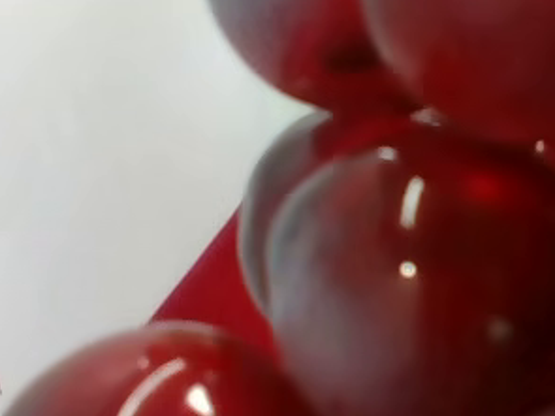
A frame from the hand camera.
<question>Is the distance from the camera to the spot at pixel (53, 211) greater than the distance to the spot at pixel (175, 138)?
A: No
B: Yes</question>
<answer>A: No</answer>
<question>Depth estimate for the spot at pixel (206, 70), please.
A: 783 millimeters
B: 1470 millimeters</question>
<answer>A: 783 millimeters</answer>
<question>What's the camera depth reading for the spot at pixel (157, 96)?
A: 734 millimeters
B: 1324 millimeters</question>
<answer>A: 734 millimeters</answer>
<question>What is the distance between the spot at pixel (175, 138) and the spot at pixel (147, 27), measured point to point?
A: 71 millimeters
B: 43 millimeters</question>
<answer>A: 71 millimeters</answer>
<question>Less than 300 millimeters between the lens and the spot at pixel (175, 183)?
A: No
B: Yes</question>
<answer>A: No</answer>
<question>Give me the depth of the spot at pixel (151, 311).
A: 434 millimeters
B: 158 millimeters
C: 720 millimeters
D: 261 millimeters</question>
<answer>C: 720 millimeters</answer>
